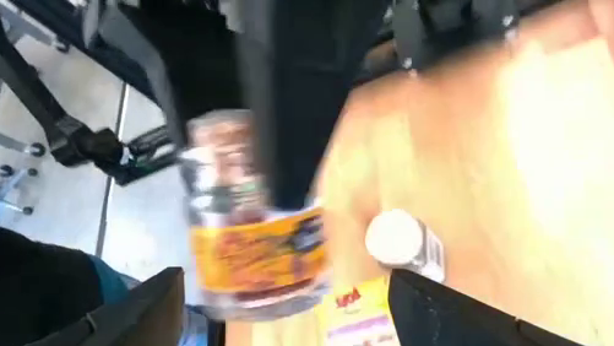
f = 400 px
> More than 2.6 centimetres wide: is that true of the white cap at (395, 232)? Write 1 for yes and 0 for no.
1
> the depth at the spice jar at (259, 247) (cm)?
Roughly 10.7 centimetres.
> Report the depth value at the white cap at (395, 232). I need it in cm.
Its depth is about 33.8 centimetres.
